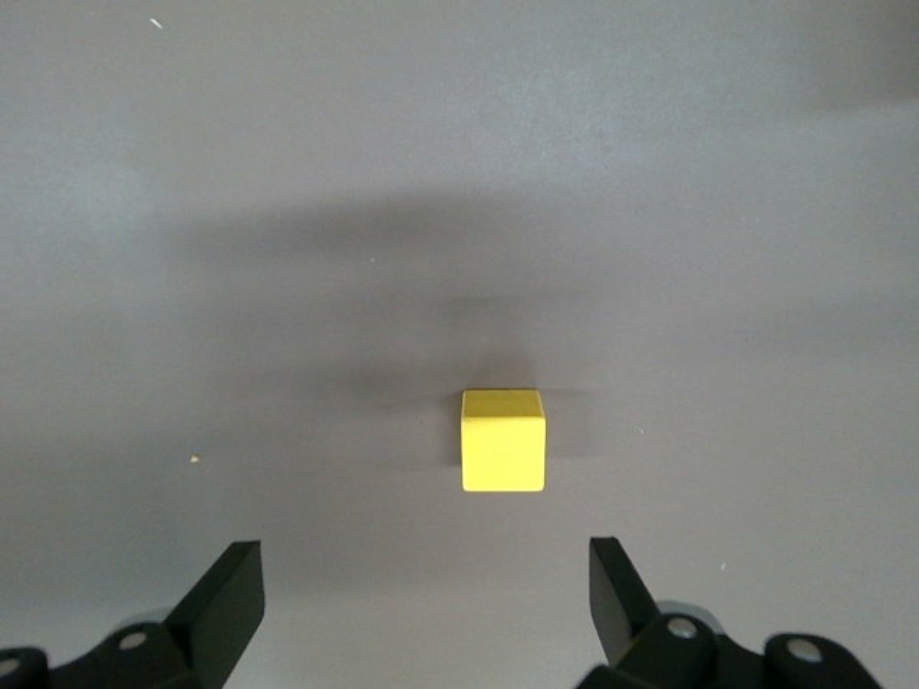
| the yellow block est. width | 5.0 cm. |
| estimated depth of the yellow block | 33.0 cm. |
